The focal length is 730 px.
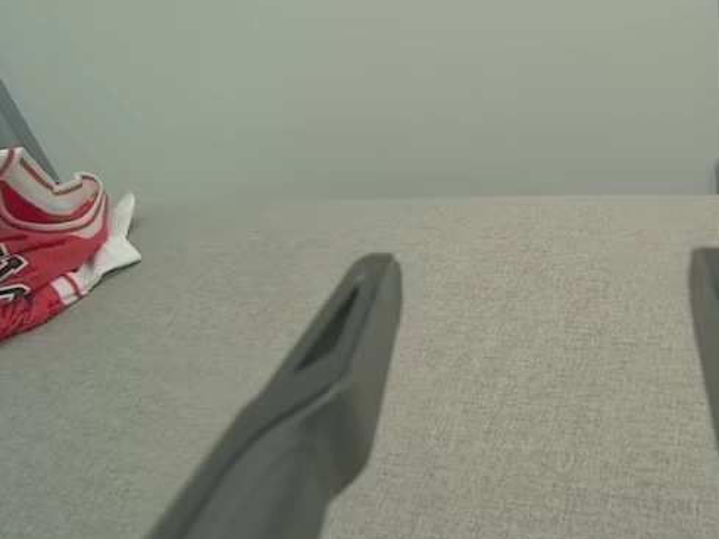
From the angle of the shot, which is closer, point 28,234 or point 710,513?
point 710,513

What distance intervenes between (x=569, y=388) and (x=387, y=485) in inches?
3.50

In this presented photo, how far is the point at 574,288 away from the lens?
0.376 meters

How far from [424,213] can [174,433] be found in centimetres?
21.7

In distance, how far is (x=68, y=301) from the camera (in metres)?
0.533

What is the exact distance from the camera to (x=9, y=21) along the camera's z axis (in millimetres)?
986

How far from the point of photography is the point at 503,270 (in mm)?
411

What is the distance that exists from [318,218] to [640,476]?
0.329 meters

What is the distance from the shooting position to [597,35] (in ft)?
2.182

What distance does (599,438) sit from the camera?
0.291 metres

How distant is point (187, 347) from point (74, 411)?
64mm

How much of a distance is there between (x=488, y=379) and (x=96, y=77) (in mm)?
808

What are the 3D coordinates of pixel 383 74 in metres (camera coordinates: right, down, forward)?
(0.026, -0.216, 0.797)

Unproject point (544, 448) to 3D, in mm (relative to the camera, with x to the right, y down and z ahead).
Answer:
(76, 75, 297)

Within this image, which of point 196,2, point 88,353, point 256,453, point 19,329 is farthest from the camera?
point 196,2

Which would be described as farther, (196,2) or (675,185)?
(196,2)

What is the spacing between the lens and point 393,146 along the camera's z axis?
84.7 cm

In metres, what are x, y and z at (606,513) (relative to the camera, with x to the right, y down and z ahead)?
(0.092, 0.092, 0.264)

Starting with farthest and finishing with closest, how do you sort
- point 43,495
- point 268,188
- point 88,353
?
1. point 268,188
2. point 88,353
3. point 43,495

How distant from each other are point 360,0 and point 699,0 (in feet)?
1.133

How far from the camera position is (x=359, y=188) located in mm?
901

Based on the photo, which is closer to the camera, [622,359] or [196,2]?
[622,359]

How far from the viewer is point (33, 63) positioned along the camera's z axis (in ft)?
3.326
